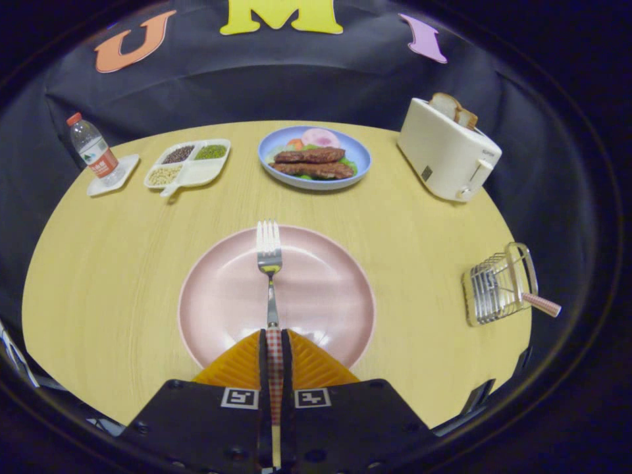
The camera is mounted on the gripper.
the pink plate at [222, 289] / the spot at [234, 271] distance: 3 cm
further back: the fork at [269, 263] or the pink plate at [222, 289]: the pink plate
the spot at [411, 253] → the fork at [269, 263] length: 21 cm
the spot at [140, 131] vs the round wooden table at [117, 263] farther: the spot at [140, 131]
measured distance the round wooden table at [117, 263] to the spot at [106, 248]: 5 cm
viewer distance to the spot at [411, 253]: 29 cm
